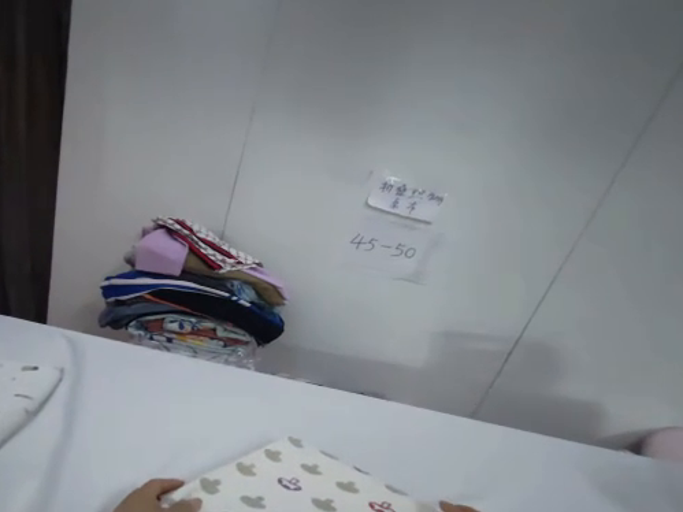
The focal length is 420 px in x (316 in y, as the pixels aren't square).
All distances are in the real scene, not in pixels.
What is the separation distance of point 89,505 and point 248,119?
1206 mm

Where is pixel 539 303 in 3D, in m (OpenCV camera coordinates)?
(0.615, 0.213, 1.462)

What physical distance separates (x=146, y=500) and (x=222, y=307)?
27.07 inches

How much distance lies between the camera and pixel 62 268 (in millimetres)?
1219

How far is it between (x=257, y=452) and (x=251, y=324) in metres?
0.58

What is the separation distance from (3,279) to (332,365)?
1.34m

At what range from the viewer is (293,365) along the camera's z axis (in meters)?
1.40

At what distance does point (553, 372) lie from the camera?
154.3 centimetres

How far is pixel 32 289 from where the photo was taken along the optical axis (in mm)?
1445

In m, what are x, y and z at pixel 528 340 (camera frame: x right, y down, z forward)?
(0.608, 0.377, 1.481)

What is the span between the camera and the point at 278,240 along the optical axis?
4.291ft

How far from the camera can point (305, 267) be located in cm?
133.2

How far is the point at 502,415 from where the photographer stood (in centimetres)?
156.4

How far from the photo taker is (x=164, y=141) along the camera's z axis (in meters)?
1.21

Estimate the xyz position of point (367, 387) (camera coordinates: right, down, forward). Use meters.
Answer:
(0.096, 0.607, 1.438)

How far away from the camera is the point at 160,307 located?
95.3 cm
